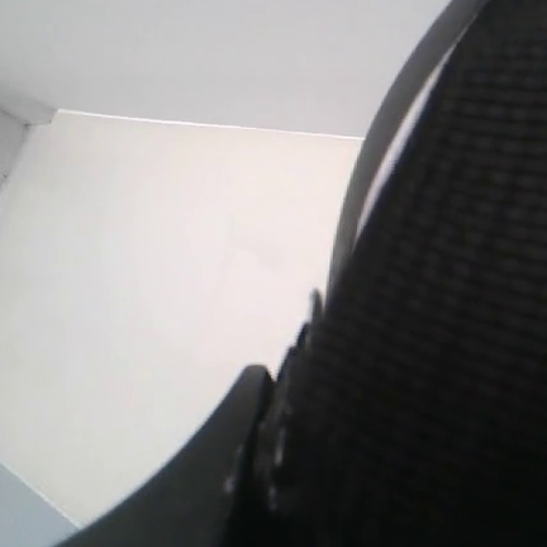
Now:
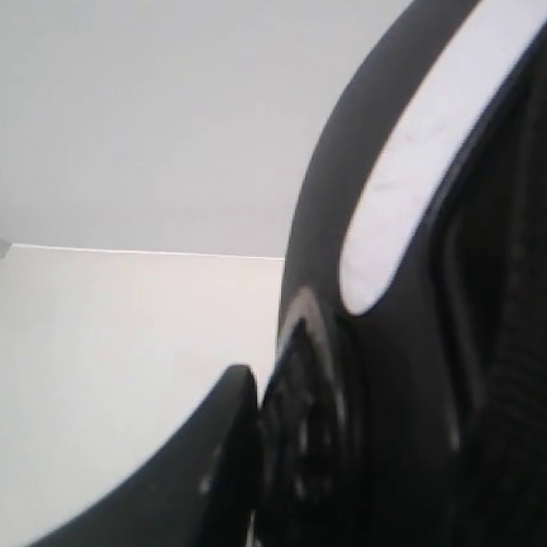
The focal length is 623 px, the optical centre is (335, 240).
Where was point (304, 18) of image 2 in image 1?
out of view
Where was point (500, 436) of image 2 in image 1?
on the gripper
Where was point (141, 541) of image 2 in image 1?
on the gripper
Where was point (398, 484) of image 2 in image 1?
moved
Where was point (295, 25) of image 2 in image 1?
out of view
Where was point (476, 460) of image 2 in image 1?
on the gripper
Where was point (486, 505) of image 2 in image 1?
on the gripper
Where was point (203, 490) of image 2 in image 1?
on the gripper
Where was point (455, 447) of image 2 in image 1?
on the gripper
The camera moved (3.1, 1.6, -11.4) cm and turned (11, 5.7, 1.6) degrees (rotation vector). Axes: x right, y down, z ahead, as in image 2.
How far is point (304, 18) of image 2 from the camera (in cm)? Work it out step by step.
Same point in image 1: out of view, so can't triangulate
Depth ~ 55.0 cm
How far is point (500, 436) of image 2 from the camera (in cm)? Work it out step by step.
Same point in image 1: it moves with the camera, so can't triangulate
Depth ~ 6.5 cm
